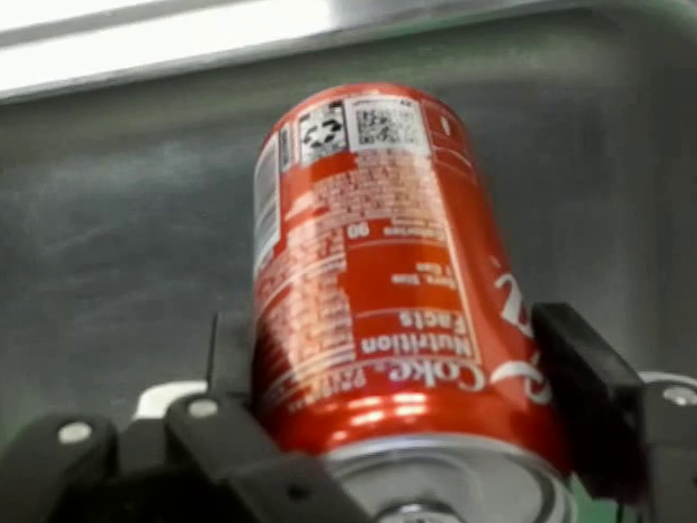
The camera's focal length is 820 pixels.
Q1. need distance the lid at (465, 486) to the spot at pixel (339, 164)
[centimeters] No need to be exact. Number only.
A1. 7

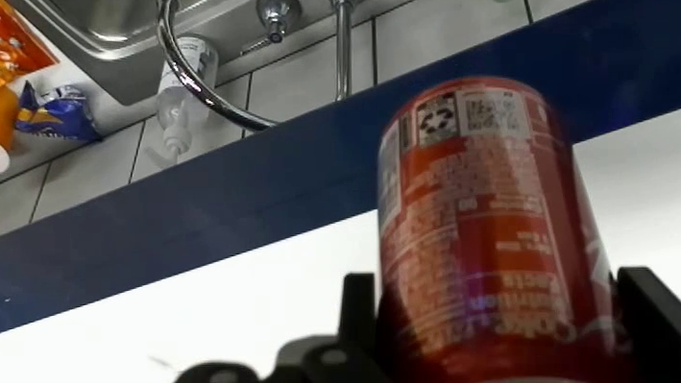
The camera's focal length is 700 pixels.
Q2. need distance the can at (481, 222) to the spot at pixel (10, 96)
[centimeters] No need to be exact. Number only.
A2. 108

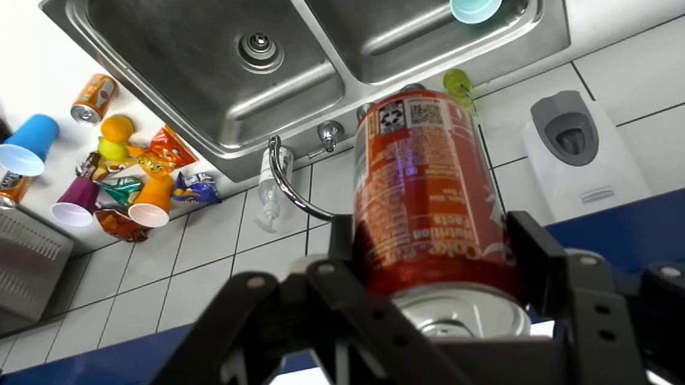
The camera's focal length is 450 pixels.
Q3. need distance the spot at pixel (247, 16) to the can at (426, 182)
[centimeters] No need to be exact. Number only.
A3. 91

